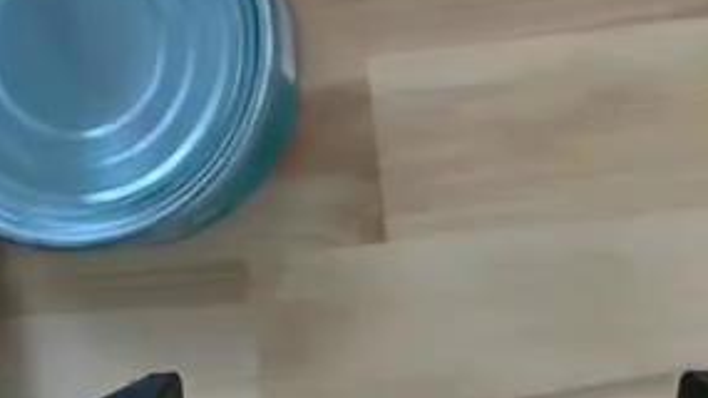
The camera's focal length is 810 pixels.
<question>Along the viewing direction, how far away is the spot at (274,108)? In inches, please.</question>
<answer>Roughly 6.6 in.</answer>
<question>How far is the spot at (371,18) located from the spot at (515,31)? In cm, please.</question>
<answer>roughly 3.3 cm</answer>
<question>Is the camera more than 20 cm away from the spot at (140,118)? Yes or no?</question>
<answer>No</answer>
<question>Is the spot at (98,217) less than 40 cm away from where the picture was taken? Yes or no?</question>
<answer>Yes</answer>
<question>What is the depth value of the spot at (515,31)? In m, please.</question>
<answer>0.189 m from the camera.</answer>
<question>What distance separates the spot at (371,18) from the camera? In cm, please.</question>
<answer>Close to 19.1 cm.</answer>
